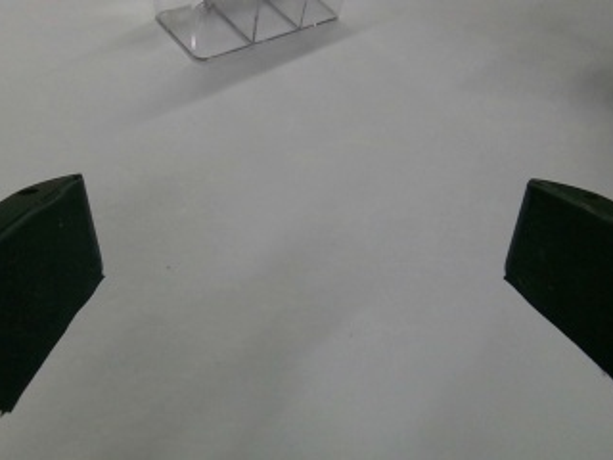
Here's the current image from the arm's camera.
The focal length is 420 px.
Query: How much distance separates the camera from the spot at 518,321? (Unit: inches) Roughly is fine. Digits only.
Result: 8
Query: How much distance separates the camera from the tray seen at 246,25? (Unit: inches) Roughly is fine. Digits only.
Result: 10
Query: How much distance separates the camera from the spot at 426,194? (Unit: inches) Roughly is fine. Digits only.
Result: 9
Query: How much distance separates the camera from the spot at 464,342? (Unit: inches) Roughly is fine. Digits only.
Result: 8
Query: How much distance separates the camera from the spot at 265,230? (Unit: inches) Roughly is fine. Digits only.
Result: 8
Query: How much distance separates the camera from the spot at 307,39? (Unit: inches) Roughly is fine. Digits only.
Result: 12
Query: Give me the direct distance from the tray seen at 246,25 to the spot at 265,230. (Unit: inches) Roughly is fine. Digits only.
Result: 6
Query: Looking at this photo, what's the depth of the spot at 357,56? (Unit: inches) Roughly is fine. Digits only.
Result: 12
